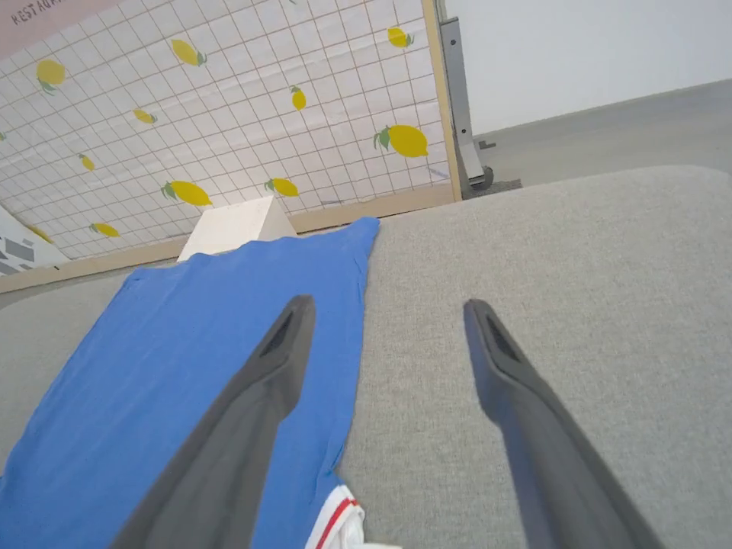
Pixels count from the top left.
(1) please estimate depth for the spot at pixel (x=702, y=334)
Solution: 253 millimeters
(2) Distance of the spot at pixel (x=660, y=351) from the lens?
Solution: 253 millimeters
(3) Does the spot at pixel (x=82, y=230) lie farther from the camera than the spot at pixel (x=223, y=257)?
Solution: yes
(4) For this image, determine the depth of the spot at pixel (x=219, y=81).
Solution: 797 millimeters
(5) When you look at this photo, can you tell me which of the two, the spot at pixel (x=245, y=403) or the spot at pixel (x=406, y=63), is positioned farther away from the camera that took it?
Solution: the spot at pixel (x=406, y=63)
